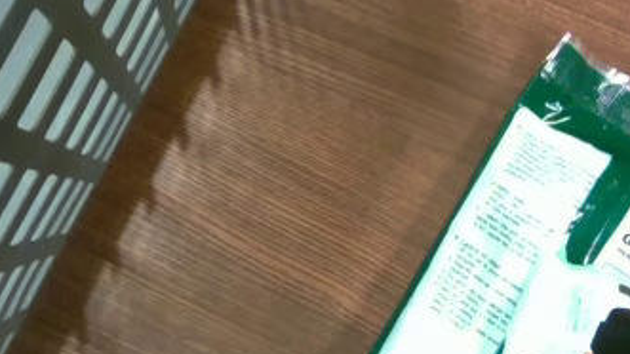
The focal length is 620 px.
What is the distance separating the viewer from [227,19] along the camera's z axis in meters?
0.34

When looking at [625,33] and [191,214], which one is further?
[625,33]

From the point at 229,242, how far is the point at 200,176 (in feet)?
0.13

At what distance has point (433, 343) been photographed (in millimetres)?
311

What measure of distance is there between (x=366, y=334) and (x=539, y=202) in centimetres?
11.1

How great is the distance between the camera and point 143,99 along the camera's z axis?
1.077 ft

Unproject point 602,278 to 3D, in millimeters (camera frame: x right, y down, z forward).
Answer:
(138, 49, 312)

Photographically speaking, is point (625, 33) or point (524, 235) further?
point (625, 33)

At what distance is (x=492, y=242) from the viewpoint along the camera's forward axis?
12.63 inches

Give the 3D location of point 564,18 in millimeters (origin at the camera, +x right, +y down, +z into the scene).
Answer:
(139, -89, 349)

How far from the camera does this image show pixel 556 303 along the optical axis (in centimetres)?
29.1

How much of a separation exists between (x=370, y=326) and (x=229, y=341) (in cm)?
7.2

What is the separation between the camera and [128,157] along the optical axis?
0.33 meters

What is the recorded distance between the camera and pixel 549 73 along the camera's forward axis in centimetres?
34.0

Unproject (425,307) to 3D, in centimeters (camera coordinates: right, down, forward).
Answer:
(5.4, 6.4, 31.3)

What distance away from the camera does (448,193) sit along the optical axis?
33.4cm

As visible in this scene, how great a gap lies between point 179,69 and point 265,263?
0.12 m

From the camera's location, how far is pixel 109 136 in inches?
11.48

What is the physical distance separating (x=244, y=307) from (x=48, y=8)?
0.20m

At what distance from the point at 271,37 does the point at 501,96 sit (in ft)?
0.43

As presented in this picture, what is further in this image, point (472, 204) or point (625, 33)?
point (625, 33)
